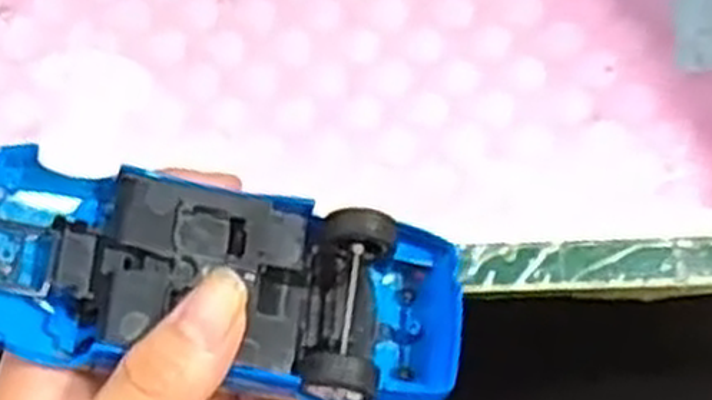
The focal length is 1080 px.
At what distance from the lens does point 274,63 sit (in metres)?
0.372

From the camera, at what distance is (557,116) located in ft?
1.234

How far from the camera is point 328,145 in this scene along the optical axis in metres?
0.369

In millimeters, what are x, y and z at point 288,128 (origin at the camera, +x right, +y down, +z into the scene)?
(-23, -24, 368)

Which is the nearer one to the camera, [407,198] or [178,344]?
[178,344]

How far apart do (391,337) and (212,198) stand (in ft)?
0.221

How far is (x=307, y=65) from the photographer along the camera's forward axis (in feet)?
1.226

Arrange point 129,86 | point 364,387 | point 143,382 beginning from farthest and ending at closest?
point 129,86 > point 364,387 > point 143,382

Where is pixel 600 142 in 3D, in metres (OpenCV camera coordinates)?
(0.080, -0.018, 0.375)

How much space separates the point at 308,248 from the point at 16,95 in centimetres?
12.9

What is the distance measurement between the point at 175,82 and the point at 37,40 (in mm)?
49

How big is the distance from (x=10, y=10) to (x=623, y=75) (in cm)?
21.0

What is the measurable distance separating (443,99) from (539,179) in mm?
42

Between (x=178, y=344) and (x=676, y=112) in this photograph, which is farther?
(x=676, y=112)

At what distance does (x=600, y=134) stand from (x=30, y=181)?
19.3cm

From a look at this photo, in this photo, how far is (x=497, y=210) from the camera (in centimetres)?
36.8

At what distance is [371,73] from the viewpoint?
0.376m

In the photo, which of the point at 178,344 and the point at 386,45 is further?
the point at 386,45

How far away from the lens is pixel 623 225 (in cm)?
37.0

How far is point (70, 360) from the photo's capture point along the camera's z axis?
0.892ft

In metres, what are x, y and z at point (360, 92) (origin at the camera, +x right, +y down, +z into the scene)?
(0.001, -0.036, 0.374)

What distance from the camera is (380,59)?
0.377 metres

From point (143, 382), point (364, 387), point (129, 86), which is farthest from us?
point (129, 86)
